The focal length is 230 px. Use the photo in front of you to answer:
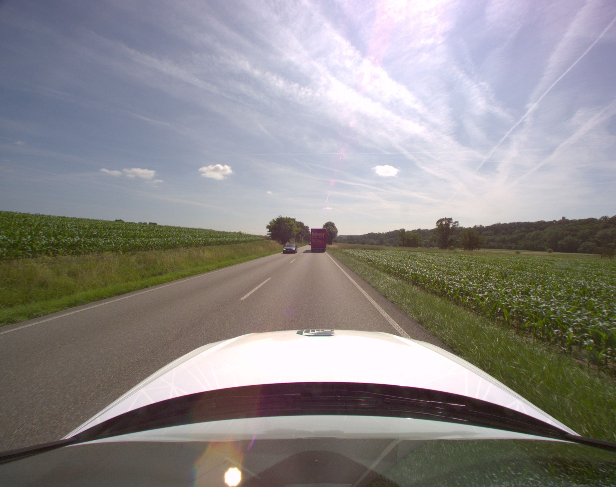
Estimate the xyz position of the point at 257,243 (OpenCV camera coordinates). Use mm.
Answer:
(-10119, 236, 42720)

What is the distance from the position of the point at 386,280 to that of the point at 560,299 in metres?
5.33

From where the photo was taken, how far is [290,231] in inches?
2550

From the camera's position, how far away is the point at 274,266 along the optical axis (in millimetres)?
14964

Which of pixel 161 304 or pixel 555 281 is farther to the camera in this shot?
pixel 555 281

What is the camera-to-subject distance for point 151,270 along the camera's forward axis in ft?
38.1

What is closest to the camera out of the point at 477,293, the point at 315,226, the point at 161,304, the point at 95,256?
the point at 161,304

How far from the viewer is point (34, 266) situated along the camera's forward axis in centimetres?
759

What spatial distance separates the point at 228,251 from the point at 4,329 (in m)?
20.5

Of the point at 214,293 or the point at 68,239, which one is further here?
the point at 68,239

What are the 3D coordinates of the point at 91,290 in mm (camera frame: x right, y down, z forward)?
(-6644, 1428, 6936)

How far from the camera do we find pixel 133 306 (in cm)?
578

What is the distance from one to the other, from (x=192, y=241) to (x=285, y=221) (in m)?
43.4

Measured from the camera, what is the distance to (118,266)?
10665 mm

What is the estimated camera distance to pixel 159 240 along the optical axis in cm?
1799

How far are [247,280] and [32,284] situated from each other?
664 centimetres

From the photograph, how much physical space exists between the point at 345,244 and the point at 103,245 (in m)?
55.1

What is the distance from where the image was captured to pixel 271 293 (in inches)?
274

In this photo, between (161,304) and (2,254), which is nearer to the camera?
(161,304)

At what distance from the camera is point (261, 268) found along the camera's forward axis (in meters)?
14.4

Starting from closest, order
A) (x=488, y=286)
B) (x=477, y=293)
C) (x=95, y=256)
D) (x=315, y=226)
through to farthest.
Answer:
1. (x=477, y=293)
2. (x=488, y=286)
3. (x=95, y=256)
4. (x=315, y=226)

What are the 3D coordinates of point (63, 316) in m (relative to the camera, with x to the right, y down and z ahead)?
(-5.44, 1.59, 5.04)

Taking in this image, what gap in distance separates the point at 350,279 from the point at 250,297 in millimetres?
4505
